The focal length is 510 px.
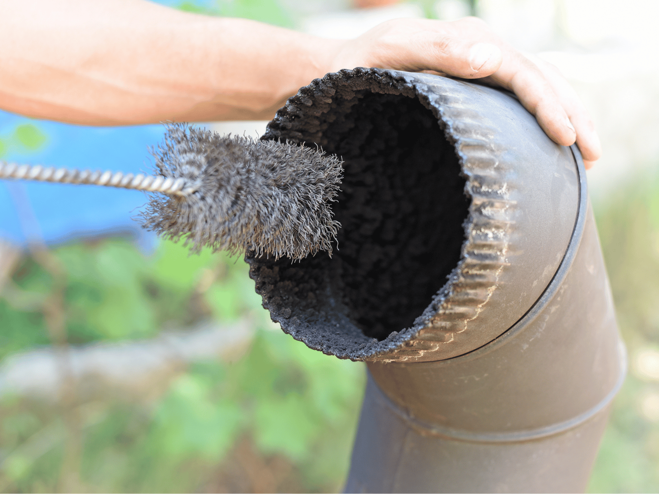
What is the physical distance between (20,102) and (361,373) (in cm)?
178

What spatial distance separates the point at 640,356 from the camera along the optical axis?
2.59 meters

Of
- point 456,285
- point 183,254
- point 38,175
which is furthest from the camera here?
point 183,254

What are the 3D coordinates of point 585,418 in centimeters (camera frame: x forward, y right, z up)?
(84, 42, -28)

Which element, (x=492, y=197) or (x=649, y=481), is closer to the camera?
(x=492, y=197)

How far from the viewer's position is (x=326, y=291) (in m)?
0.82

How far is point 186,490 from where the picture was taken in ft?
6.82

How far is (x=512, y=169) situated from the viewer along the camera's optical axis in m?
0.57

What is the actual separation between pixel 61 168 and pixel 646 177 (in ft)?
10.5

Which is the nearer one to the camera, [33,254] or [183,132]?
[183,132]

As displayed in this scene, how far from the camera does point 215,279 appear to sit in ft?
6.17

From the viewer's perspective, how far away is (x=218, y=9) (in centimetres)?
167

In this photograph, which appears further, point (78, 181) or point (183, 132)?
point (183, 132)

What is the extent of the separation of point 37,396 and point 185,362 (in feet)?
2.01

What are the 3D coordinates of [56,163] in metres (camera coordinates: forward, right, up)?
(2.29, -1.22, 0.37)

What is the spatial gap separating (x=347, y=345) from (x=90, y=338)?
226 cm

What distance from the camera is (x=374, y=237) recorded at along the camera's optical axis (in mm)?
902

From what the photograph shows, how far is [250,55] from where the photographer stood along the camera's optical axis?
93 cm

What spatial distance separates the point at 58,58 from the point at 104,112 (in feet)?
0.40

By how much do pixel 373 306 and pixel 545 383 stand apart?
29 cm

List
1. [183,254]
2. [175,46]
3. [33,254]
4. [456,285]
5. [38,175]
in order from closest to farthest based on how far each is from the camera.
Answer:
[38,175] < [456,285] < [175,46] < [183,254] < [33,254]

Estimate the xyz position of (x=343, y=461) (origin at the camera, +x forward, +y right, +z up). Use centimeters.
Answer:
(214, 6, -89)

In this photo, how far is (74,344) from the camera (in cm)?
252
